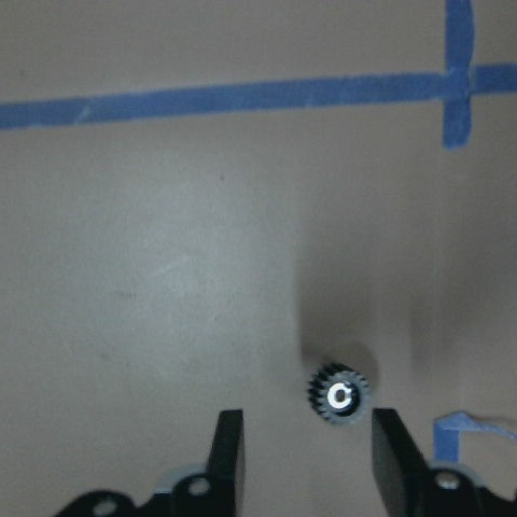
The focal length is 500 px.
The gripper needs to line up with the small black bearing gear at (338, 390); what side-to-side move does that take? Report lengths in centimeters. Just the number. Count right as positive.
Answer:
1.5
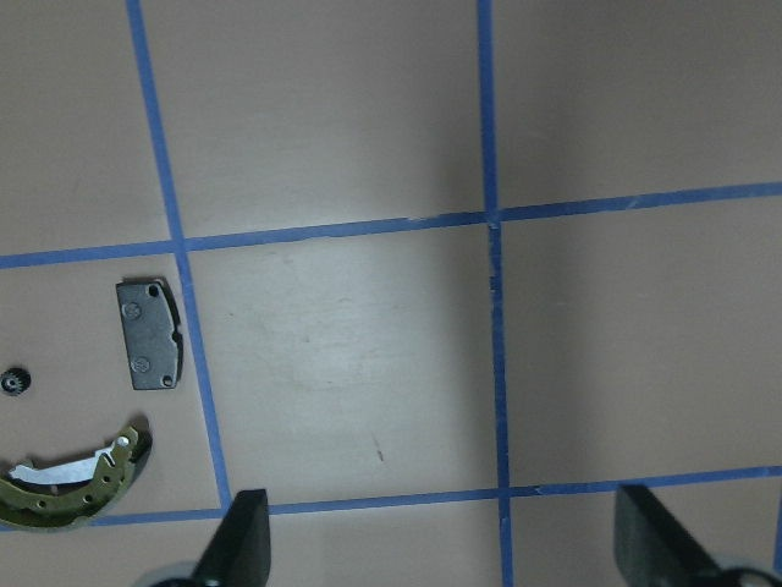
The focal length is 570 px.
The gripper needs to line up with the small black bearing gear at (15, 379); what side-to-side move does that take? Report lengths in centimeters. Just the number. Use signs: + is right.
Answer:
-32.2
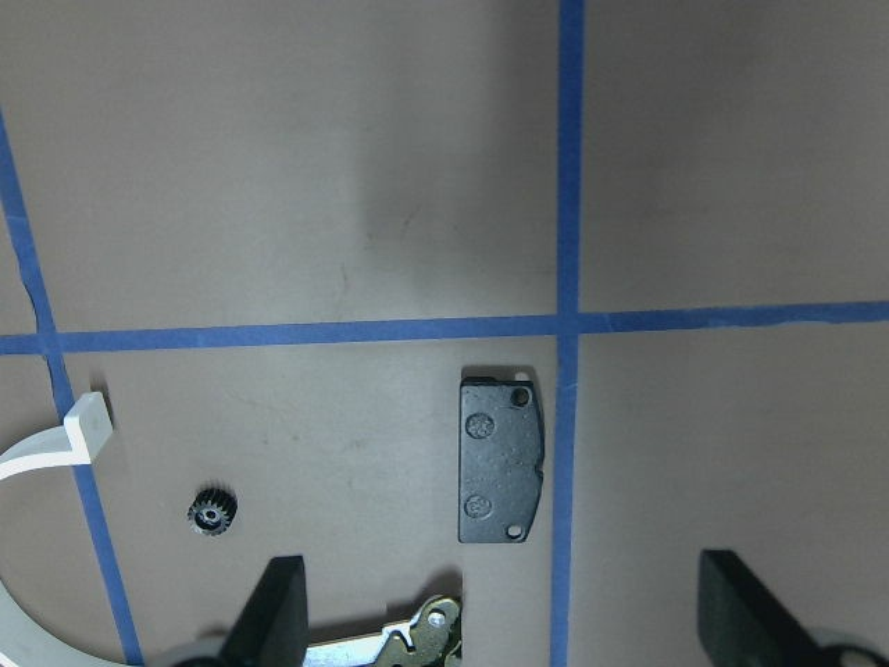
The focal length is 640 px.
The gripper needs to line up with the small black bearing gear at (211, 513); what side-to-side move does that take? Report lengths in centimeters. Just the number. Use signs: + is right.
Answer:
-13.4
